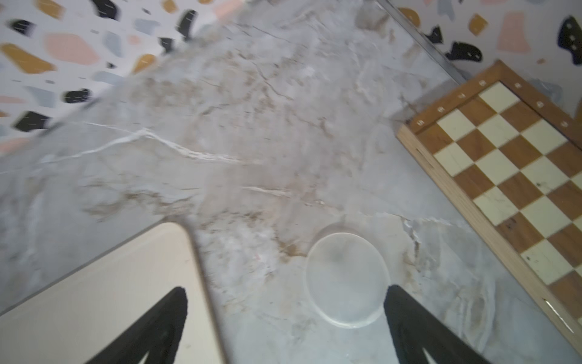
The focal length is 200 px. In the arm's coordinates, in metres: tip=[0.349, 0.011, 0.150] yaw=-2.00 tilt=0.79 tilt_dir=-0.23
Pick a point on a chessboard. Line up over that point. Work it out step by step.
Chessboard: pixel (494, 142)
Spot straight below the gripper: (312, 270)
Gap right in the image ≈ 0.181 m
Gap up in the image ≈ 0.114 m
Image right, in the arm's axes = (cos(yaw), sin(yaw)) = (cos(-2.00), sin(-2.00)) = (-0.416, -0.909)
Image up, in the arm's axes = (-sin(yaw), cos(yaw)) = (0.909, -0.416)
Move = gap right * image right + gap up * image up = 0.181 * (-0.416, -0.909) + 0.114 * (0.909, -0.416) = (0.028, -0.212) m
New position = tip + move = (0.349, 0.011) + (0.028, -0.212) = (0.377, -0.201) m
Distance to move = sqrt(0.028^2 + (-0.212)^2) = 0.214 m
Lined up already (within 0.02 m)? 0.214 >= 0.02, so no
